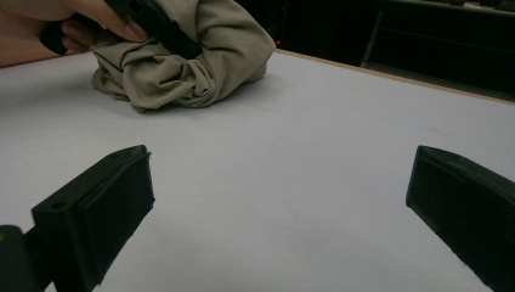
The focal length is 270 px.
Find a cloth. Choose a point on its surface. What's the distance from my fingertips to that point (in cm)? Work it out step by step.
Where the fingertips would meet: at (277, 161), depth ≈ 11.2 cm
Cloth: at (147, 76), depth ≈ 24.9 cm
Ahead = object depth - fingertip depth = 24.9 - 11.2 = 13.7 cm
Right of the fingertips ≈ -11.2 cm
Down from the fingertips ≈ -7.2 cm
Straight-line distance = √(ahead² + right² + down²) = √(13.7² + (-11.2)² + (-7.2)²) = 19.1 cm
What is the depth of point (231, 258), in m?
0.140
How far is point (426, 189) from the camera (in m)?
0.084
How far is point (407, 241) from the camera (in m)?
0.158
